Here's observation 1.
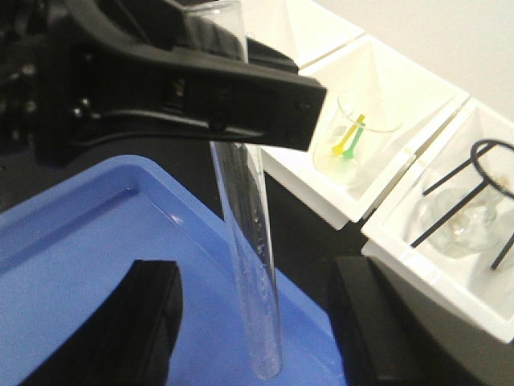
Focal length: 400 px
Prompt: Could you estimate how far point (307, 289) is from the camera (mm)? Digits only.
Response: 408

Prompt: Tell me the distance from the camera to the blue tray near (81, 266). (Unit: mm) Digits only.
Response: 366

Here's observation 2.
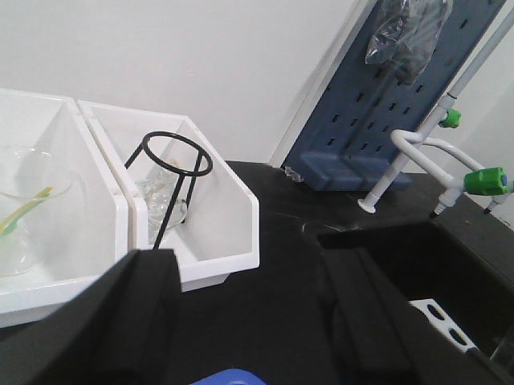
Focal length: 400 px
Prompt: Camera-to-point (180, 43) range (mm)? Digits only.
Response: 552

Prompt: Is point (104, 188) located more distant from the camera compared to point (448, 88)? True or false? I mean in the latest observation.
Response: False.

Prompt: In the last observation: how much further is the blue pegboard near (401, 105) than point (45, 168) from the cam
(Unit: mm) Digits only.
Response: 504

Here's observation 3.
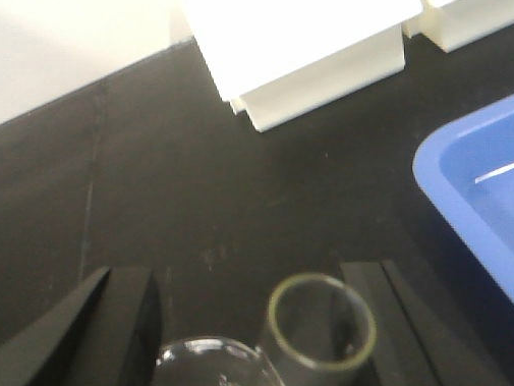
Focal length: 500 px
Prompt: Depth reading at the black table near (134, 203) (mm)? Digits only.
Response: 407

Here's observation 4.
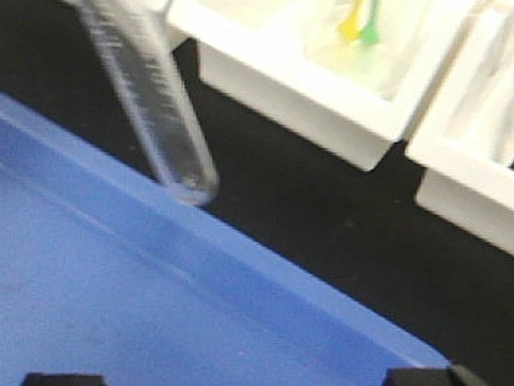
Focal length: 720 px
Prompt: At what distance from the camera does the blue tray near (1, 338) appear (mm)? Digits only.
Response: 341

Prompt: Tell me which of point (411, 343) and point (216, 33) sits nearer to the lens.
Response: point (411, 343)

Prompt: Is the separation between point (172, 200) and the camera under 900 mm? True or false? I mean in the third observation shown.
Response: True.

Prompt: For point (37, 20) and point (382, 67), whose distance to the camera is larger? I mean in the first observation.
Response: point (382, 67)

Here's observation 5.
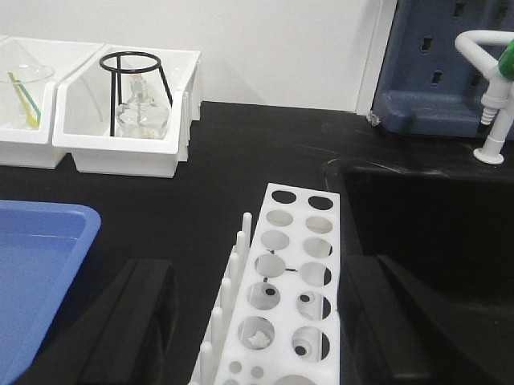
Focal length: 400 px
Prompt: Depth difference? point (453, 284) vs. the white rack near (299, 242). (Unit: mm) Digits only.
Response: 398

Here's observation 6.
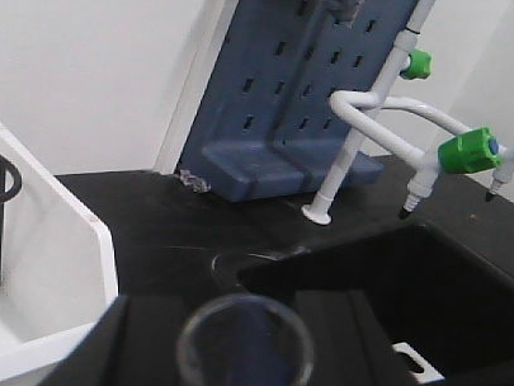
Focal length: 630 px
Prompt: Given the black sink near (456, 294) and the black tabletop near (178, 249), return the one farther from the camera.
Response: black sink

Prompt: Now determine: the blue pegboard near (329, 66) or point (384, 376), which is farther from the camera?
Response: blue pegboard near (329, 66)

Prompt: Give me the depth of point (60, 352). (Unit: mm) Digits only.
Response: 393

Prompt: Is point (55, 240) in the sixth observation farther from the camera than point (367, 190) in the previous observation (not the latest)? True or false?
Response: False.

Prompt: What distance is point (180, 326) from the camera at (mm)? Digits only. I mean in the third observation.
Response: 299

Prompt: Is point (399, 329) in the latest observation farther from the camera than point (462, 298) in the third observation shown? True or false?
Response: True.

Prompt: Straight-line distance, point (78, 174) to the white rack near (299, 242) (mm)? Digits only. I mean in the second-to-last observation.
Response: 356

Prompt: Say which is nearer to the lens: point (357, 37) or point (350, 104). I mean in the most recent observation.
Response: point (350, 104)

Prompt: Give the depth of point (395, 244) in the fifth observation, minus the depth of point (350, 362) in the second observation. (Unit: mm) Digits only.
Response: 590

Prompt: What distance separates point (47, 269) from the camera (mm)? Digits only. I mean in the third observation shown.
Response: 388

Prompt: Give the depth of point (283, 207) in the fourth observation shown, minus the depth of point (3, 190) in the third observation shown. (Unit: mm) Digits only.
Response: -85

